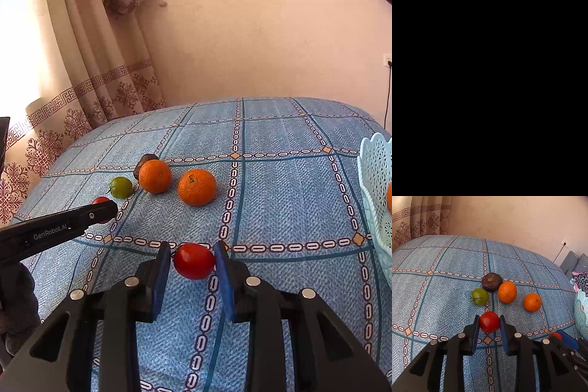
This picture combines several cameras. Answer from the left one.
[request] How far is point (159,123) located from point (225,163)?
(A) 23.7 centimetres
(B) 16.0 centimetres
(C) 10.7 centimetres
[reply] A
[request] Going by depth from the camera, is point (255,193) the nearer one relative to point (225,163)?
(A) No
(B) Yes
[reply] B
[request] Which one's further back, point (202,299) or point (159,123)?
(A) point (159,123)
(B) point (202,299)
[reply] A
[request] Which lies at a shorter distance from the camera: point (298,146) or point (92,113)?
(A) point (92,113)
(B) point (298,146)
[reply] B
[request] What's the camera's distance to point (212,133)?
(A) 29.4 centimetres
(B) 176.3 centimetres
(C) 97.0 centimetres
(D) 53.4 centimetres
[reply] A
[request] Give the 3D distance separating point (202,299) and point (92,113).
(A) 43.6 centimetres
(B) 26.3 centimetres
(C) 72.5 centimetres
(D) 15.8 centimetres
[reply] C
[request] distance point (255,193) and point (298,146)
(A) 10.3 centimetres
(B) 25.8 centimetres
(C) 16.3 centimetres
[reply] A
